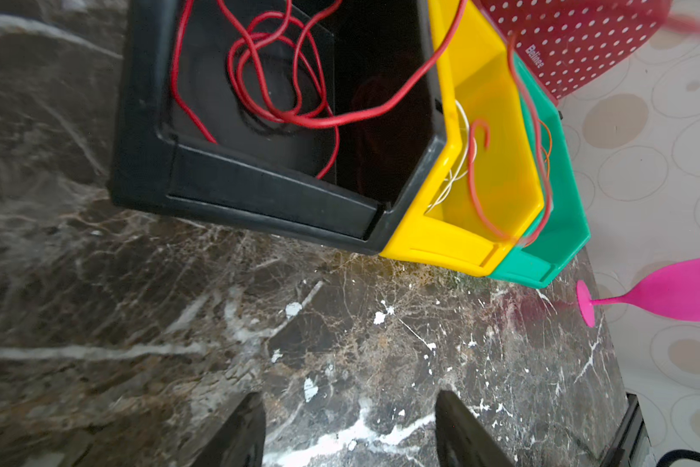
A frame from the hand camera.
**Does the TCP fall short of the black bin located at 246,182 after 0.02 meters along its heading?**
yes

**Determine how far the end effector tips are from the yellow bin located at 442,236. (in m)**
0.12

**Please report the distance between the fingertips and the marble. (in m)**
0.09

**For the next grasp on the black bin located at 246,182, shift left or shift right?**
left

